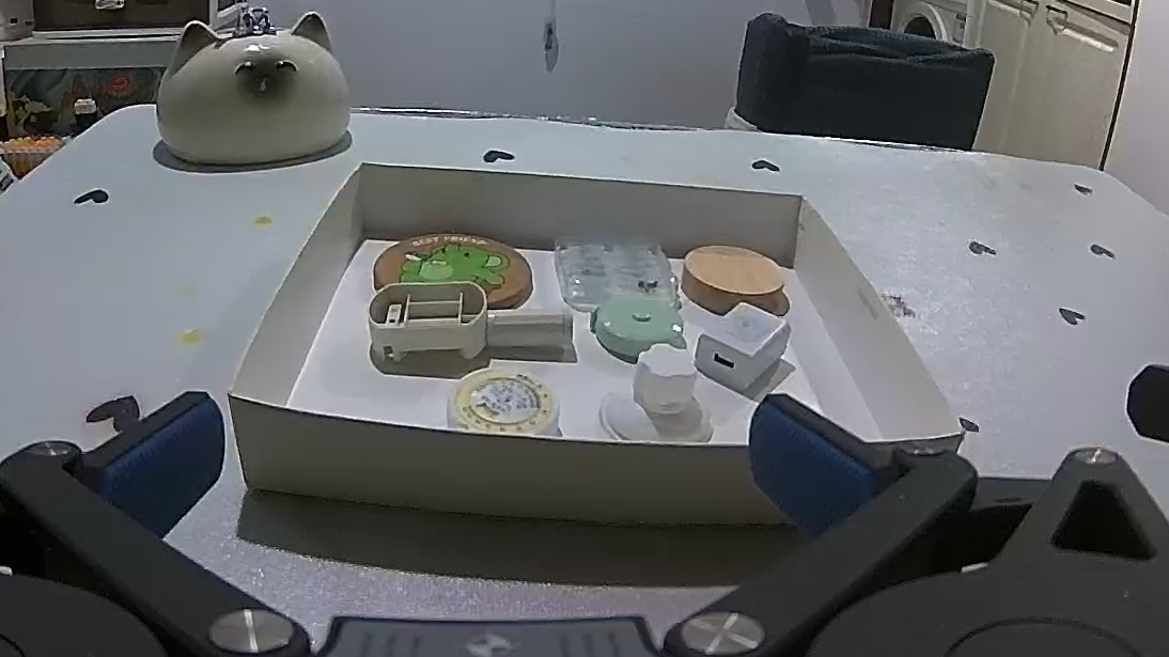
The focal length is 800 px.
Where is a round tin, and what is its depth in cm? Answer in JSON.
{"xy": [505, 402], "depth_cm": 36.7}
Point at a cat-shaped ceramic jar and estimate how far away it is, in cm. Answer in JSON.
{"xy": [253, 102], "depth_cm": 65.4}
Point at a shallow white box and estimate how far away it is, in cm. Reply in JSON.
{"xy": [265, 344], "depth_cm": 36.3}
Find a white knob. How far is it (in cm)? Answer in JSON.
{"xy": [658, 391], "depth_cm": 36.4}
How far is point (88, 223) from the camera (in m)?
0.559
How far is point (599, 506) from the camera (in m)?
0.314
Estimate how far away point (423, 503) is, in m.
0.320
